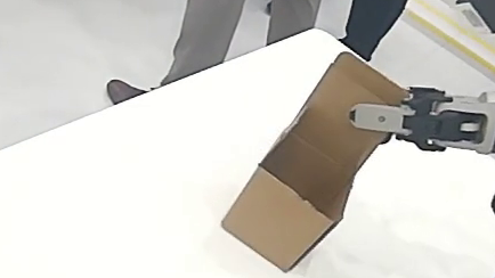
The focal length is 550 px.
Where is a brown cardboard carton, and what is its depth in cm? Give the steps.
Pixel: (302, 184)
Edges: (259, 254), (379, 74)
Apparent span = √((379 − 259)² + (254 − 74)²) = 216 px
Actual span ≈ 19.6 cm
Depth = focal length × actual span / apparent span = 550 × 19.6 / 216 = 49.9 cm
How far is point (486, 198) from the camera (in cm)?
79.0
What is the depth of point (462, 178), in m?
0.803
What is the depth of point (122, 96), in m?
1.555
